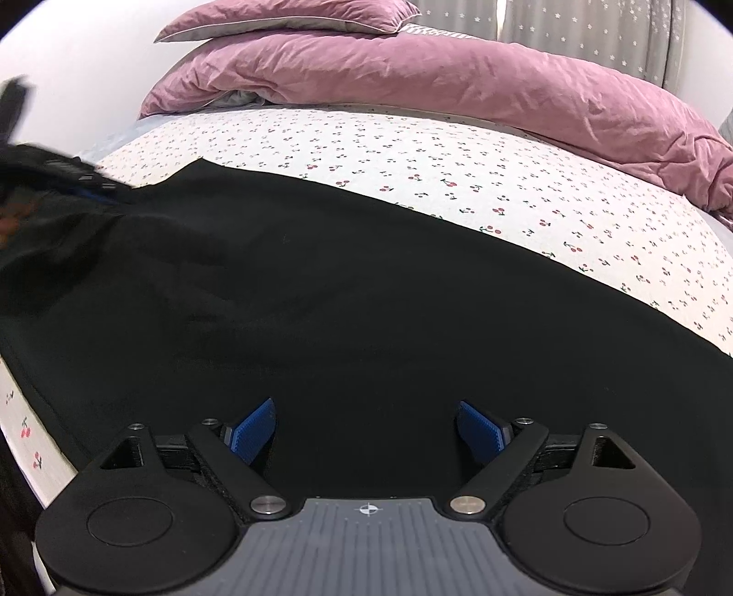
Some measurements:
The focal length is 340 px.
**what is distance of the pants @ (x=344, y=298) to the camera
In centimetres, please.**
about 21.3 centimetres

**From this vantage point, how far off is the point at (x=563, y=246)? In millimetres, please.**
about 279 millimetres

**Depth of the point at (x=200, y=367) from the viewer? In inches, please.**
about 7.0 inches

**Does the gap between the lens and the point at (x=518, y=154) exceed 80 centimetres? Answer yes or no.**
no

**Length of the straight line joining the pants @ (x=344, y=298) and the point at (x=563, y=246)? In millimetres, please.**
about 212 millimetres

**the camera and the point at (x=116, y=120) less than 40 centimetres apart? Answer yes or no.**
no

